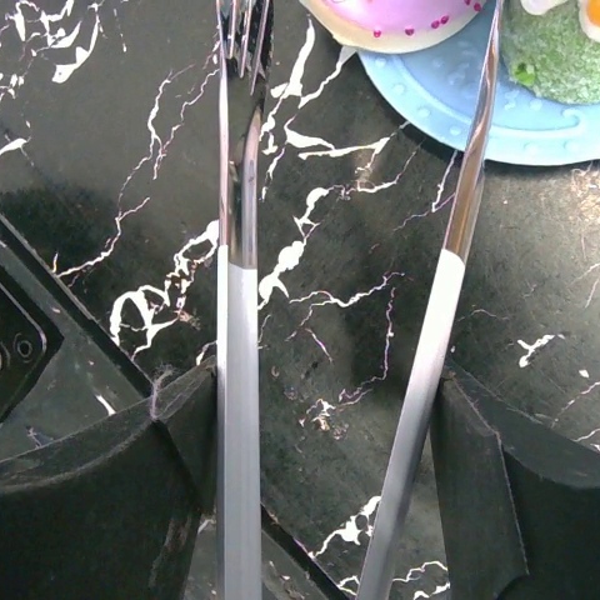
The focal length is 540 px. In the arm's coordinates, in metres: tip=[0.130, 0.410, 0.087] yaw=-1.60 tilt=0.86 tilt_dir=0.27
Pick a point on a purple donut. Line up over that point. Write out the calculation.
Purple donut: at (379, 25)
Going straight down, the gripper lands at: (390, 339)
Error right in the picture ≈ 0.007 m, ignoring height (the point only appears left of the landing spot because of the viewpoint)
Error up in the picture ≈ 0.103 m
Picture right, in the arm's axes = (cos(yaw), sin(yaw)) = (cos(-1.60), sin(-1.60)) = (-0.029, -1.000)
Picture up, in the arm's axes = (-sin(yaw), cos(yaw)) = (1.000, -0.029)
Move = error right * picture right + error up * picture up = 0.007 * (-0.029, -1.000) + 0.103 * (1.000, -0.029) = (0.103, -0.010) m
Target = tip + move = (0.130, 0.410) + (0.103, -0.010) = (0.233, 0.400) m
Distance to move = sqrt(0.103^2 + (-0.010)^2) = 0.103 m
Lined up before the move (within 0.02 m)? 0.103 >= 0.02, so no
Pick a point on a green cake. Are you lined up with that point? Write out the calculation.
Green cake: at (578, 69)
Going straight down, the gripper lands at: (390, 339)
Error right in the picture ≈ 0.066 m
Error up in the picture ≈ 0.089 m
Picture right, in the arm's axes = (cos(yaw), sin(yaw)) = (cos(-1.60), sin(-1.60)) = (-0.029, -1.000)
Picture up, in the arm's axes = (-sin(yaw), cos(yaw)) = (1.000, -0.029)
Move = error right * picture right + error up * picture up = 0.066 * (-0.029, -1.000) + 0.089 * (1.000, -0.029) = (0.087, -0.069) m
Target = tip + move = (0.130, 0.410) + (0.087, -0.069) = (0.217, 0.341) m
Distance to move = sqrt(0.087^2 + (-0.069)^2) = 0.111 m
Lined up (within 0.02 m)? 0.111 >= 0.02, so no
